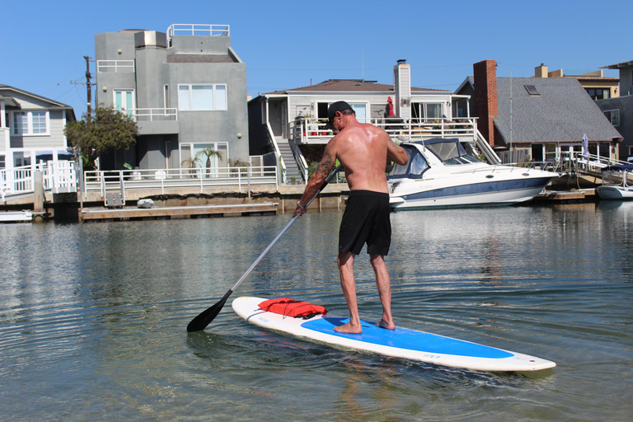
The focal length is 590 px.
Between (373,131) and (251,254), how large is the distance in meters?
7.01

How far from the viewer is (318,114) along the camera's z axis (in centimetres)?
3528

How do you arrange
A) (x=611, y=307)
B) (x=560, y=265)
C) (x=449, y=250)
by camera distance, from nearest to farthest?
(x=611, y=307)
(x=560, y=265)
(x=449, y=250)

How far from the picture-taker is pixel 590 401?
148 inches

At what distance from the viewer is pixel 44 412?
3900 millimetres

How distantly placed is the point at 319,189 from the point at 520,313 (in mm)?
2493

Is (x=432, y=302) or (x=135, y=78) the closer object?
(x=432, y=302)

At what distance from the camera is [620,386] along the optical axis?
3977 mm

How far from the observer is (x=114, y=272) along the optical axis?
9969 mm

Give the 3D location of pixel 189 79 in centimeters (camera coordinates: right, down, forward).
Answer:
(-681, -703, 3150)

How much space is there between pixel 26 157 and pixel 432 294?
1250 inches

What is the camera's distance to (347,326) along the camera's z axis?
17.0 ft

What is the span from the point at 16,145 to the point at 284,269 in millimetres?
28861

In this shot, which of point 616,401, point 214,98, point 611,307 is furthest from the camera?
point 214,98

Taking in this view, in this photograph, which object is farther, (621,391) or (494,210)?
(494,210)

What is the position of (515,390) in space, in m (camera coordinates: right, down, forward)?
(1.35, 1.21, 3.99)

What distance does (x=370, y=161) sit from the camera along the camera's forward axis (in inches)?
200

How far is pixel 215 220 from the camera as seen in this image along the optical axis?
74.2 ft

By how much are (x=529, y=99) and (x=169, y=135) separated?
24.6 m

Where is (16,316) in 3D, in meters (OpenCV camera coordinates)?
(-3.44, 1.21, 6.74)

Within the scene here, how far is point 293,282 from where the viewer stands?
8.41 m

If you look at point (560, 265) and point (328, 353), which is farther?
point (560, 265)

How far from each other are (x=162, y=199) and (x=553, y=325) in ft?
76.0
